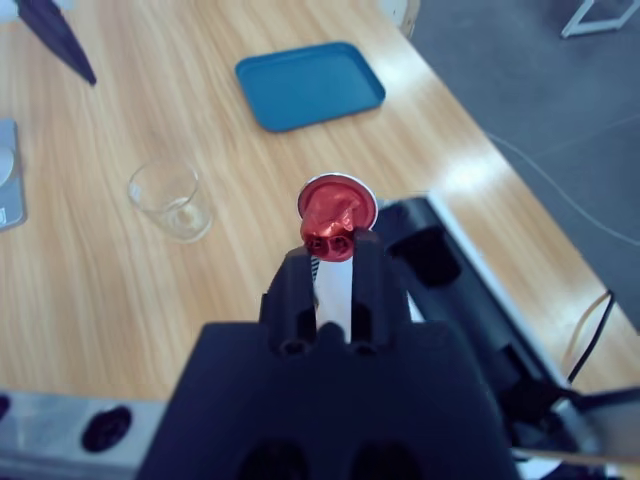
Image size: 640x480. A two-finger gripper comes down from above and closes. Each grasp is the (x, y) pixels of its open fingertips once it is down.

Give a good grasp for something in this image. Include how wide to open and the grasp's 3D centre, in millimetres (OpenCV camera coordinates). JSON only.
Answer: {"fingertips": [[580, 314], [607, 338]], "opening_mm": 47, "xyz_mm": [368, 101, 405]}

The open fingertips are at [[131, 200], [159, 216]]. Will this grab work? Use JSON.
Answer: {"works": false, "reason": "too_narrow"}

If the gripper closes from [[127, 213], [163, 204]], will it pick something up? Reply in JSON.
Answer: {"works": true}

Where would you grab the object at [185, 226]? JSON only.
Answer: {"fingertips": [[137, 222], [211, 199]]}

